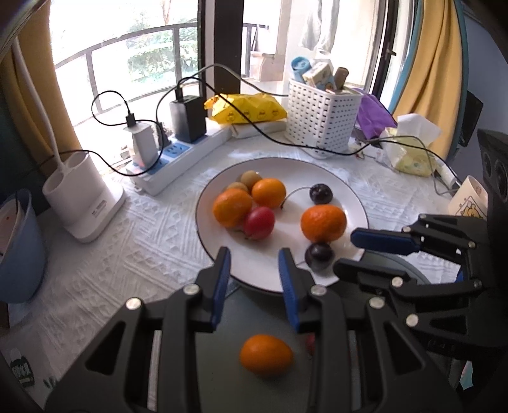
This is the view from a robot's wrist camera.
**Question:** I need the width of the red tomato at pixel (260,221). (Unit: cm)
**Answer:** approximately 2.8cm

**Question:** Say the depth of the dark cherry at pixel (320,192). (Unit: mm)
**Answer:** approximately 210mm

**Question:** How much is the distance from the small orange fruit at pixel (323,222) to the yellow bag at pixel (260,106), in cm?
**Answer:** approximately 24.3cm

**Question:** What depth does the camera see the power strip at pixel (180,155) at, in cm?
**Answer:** approximately 25.3cm

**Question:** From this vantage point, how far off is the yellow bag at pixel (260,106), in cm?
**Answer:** approximately 30.8cm

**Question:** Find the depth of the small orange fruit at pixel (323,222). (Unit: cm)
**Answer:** approximately 15.9cm

